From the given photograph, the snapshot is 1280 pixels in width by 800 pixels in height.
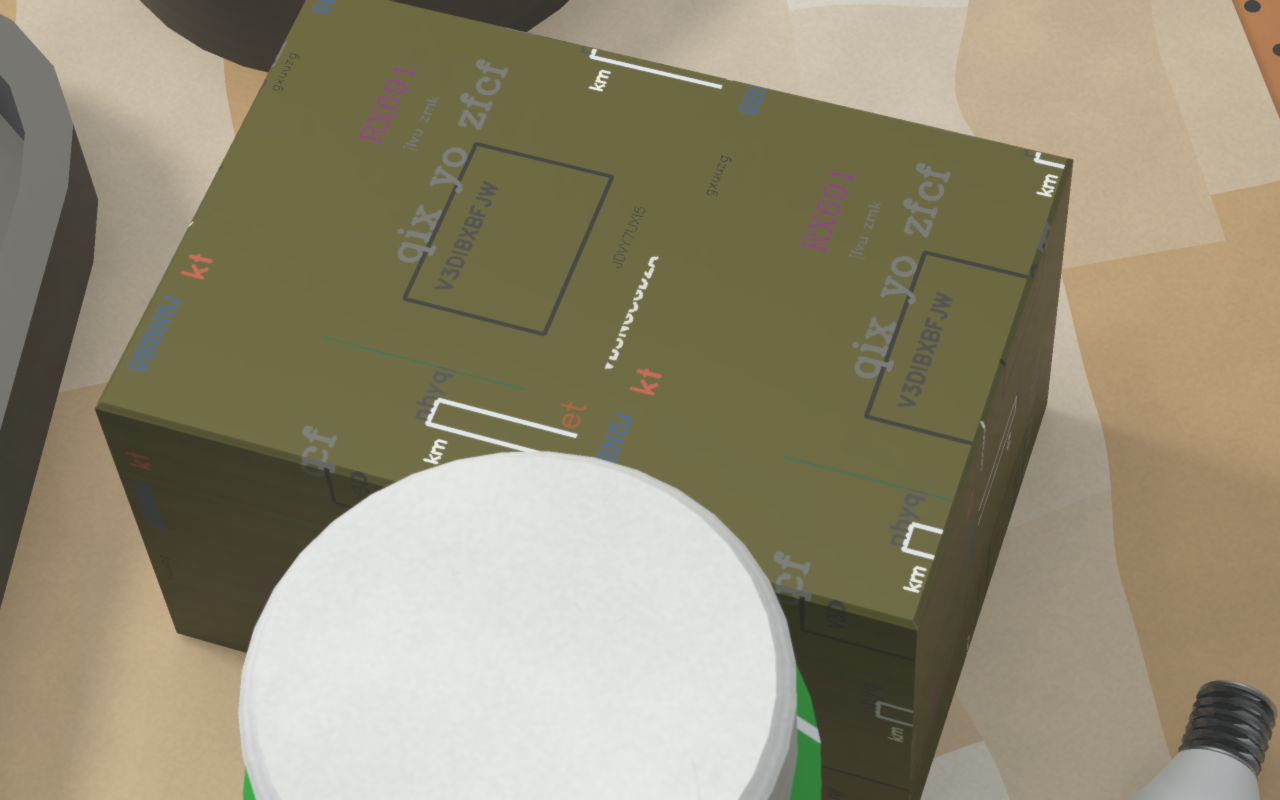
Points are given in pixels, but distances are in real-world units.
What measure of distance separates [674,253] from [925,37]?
0.12 m

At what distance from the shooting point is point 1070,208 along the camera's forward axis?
502mm

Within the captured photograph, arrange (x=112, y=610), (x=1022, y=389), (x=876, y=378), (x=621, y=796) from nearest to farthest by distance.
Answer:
(x=621, y=796) → (x=876, y=378) → (x=1022, y=389) → (x=112, y=610)

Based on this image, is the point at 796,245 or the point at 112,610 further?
the point at 112,610

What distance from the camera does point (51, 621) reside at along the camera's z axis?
18.44 inches

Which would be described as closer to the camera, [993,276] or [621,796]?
[621,796]

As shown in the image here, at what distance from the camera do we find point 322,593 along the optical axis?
31.2cm

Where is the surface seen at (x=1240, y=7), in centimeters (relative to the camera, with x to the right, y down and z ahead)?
(10.3, -6.7, 52.5)

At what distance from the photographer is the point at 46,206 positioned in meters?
0.49

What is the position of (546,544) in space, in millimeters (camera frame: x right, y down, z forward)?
(-10, 15, 314)

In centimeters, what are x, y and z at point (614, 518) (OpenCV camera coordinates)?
(-0.3, 1.2, 31.5)

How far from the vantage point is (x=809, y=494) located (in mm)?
399

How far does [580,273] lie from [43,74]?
127mm

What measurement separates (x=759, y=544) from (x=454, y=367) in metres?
0.05

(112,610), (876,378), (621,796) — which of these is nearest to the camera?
(621,796)

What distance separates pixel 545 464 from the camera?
0.32 meters

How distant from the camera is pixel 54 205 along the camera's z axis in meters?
0.49

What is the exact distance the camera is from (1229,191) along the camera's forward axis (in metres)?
0.50

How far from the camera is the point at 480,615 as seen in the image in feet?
1.02

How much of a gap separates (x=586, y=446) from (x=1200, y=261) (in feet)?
0.45
